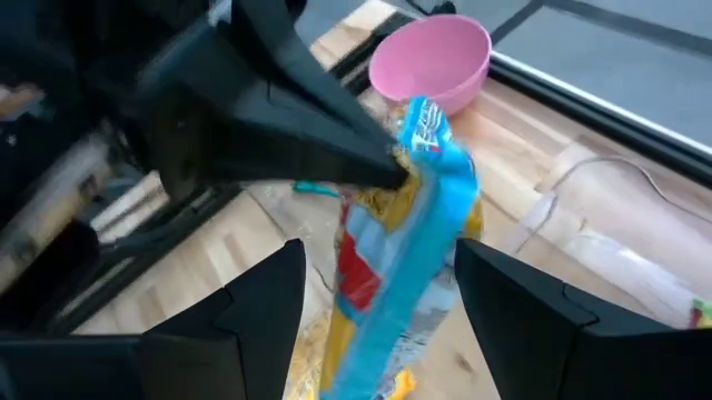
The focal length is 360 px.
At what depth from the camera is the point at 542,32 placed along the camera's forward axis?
5.414 feet

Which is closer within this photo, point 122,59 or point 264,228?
point 122,59

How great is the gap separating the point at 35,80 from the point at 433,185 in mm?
110

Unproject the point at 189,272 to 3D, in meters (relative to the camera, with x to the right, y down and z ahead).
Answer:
(-0.228, 0.102, 0.500)

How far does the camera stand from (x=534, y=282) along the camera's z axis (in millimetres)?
78

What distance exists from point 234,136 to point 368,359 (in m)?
0.089

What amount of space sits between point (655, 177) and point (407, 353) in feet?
1.190

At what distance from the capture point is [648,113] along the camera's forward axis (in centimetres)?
127.5

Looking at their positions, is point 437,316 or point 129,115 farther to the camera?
point 437,316

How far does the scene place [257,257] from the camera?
472 millimetres

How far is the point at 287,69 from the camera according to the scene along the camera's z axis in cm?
10.9

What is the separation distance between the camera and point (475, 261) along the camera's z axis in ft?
0.324

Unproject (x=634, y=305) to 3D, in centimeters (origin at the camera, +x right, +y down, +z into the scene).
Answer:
(24.1, 9.0, 30.6)

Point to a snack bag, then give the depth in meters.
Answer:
[406,232], 0.111 meters

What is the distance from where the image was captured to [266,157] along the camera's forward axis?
0.378 feet

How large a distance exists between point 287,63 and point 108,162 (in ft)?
0.187

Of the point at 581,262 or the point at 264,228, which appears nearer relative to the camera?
the point at 581,262

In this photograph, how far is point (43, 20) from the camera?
87mm
